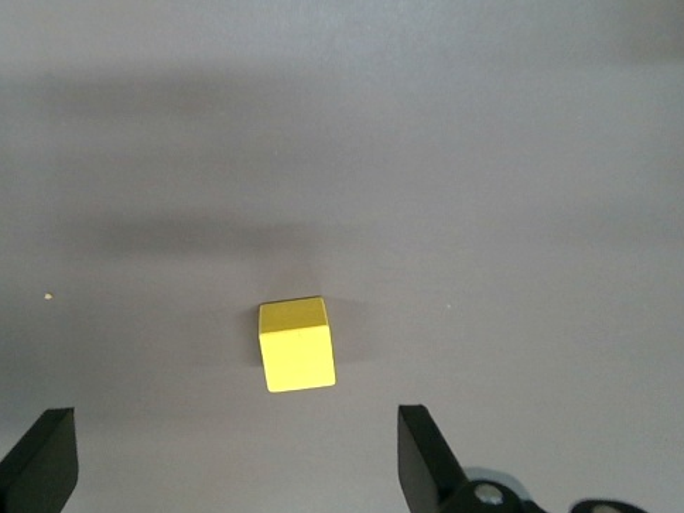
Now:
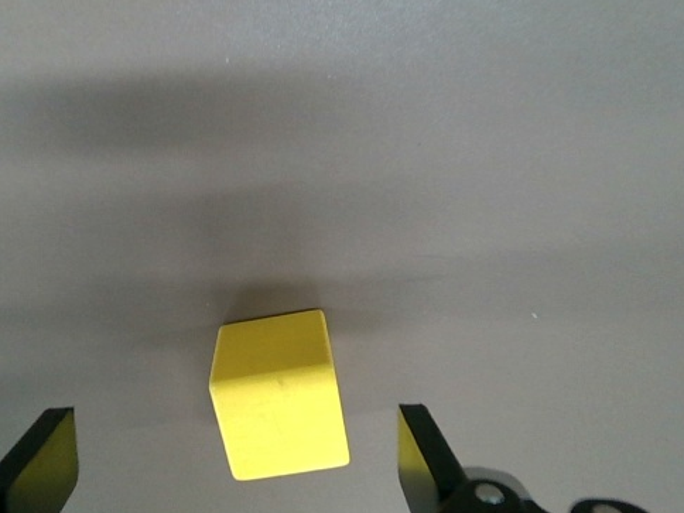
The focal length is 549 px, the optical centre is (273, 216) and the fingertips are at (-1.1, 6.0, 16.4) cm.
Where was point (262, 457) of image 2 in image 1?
[286, 377]
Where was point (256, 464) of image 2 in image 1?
[283, 381]
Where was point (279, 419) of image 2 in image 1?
[297, 355]
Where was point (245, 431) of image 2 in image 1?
[277, 362]
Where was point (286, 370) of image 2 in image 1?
[302, 328]
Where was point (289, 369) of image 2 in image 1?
[303, 327]
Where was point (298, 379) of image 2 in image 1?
[309, 333]
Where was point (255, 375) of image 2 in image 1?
[284, 330]
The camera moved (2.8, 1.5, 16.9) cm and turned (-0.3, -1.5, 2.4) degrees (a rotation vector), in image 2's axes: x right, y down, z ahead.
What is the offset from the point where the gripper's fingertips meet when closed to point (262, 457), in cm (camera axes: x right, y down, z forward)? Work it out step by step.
In image 1: (286, 377)
Lens distortion: small
Corrected for the turn = (286, 377) rotated by (0.3, 1.5, -2.4) degrees = (307, 373)
Parallax in y = 373 − 457 = -84 px
Pixels from centre = 373 − 216 = 157 px
Depth = (focal length × move down − pixels from centre × move ahead) / parallax = (549 × 1.5 − 157 × 16.9) / (-84) = (823.5 − 2653.3) / (-84) = -1829.8 / (-84) = 21.8 cm
Right of the camera = (x − centre x) × depth / focal length = (262 − 273) × 21.8 / 549 = -0.4 cm
Down from the camera = (y − centre y) × depth / focal length = (457 − 216) × 21.8 / 549 = 9.6 cm
From the fingertips = (right, down, depth) − fingertips = (-0.4, 9.6, 21.8) − (-1.1, 6.0, 16.4) = (0.7, 3.6, 5.4) cm
Is that point where the fingertips would close? no
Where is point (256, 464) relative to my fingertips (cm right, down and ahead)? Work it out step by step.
In image 1: (283, 381)
Lens distortion: small
Corrected for the turn = (283, 381) rotated by (0.3, 1.5, -2.4) degrees = (304, 377)
Parallax in y = 377 − 464 = -87 px
Pixels from centre = 377 − 216 = 161 px
Depth = (focal length × move down − pixels from centre × move ahead) / parallax = (549 × 1.5 − 161 × 16.9) / (-87) = (823.5 − 2720.9) / (-87) = -1897.4 / (-87) = 21.8 cm
Right of the camera = (x − centre x) × depth / focal length = (256 − 273) × 21.8 / 549 = -0.7 cm
Down from the camera = (y − centre y) × depth / focal length = (464 − 216) × 21.8 / 549 = 9.8 cm
From the fingertips = (right, down, depth) − fingertips = (-0.7, 9.8, 21.8) − (-1.1, 6.0, 16.4) = (0.4, 3.8, 5.4) cm
Is that point where the fingertips would close? no
